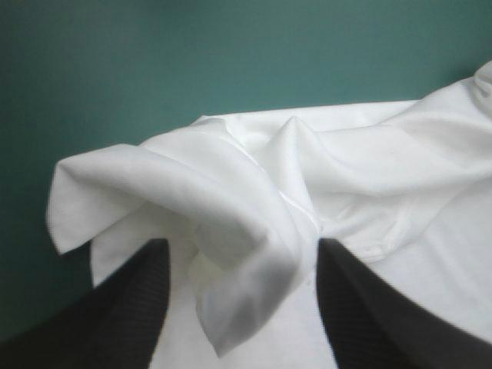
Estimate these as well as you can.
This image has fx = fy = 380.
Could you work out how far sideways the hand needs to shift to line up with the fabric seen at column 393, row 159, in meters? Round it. right: 0.10
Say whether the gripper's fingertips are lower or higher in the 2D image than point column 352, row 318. higher
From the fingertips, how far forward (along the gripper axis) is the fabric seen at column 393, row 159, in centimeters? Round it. 13
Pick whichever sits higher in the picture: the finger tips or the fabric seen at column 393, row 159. the fabric seen at column 393, row 159
